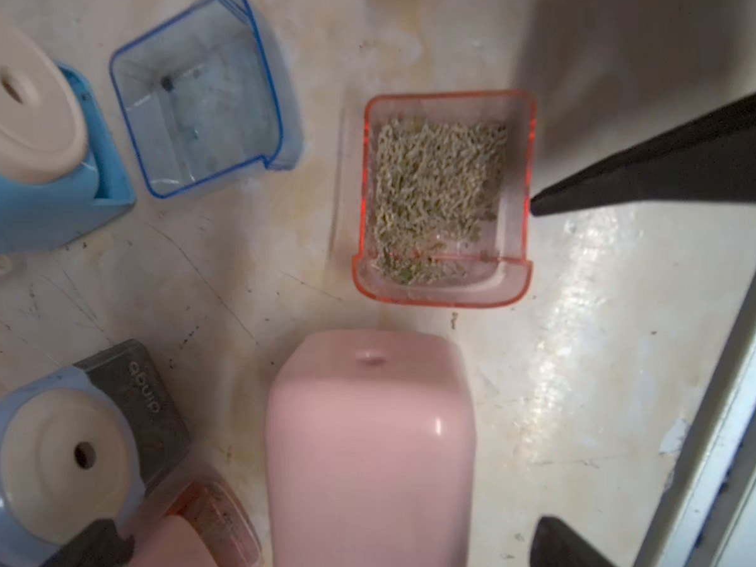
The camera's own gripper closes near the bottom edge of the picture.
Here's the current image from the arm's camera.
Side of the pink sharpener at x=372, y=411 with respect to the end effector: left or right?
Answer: The answer is right.
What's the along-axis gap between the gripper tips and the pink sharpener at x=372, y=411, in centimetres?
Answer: 2.0 cm or so.
